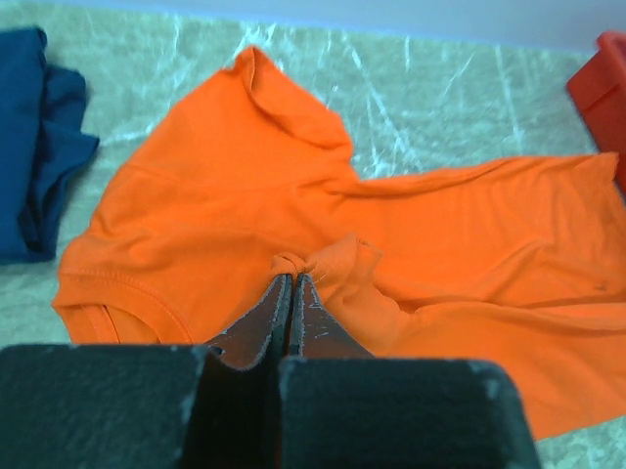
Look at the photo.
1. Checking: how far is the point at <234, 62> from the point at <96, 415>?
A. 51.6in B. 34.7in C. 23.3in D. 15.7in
D.
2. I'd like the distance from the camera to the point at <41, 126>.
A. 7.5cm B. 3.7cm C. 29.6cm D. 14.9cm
C.
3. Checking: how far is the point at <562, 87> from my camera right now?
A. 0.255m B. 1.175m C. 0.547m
C.
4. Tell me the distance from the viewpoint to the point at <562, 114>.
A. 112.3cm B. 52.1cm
B.
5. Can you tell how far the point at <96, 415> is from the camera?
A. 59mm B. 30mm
B.
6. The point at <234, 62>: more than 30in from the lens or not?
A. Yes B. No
B.
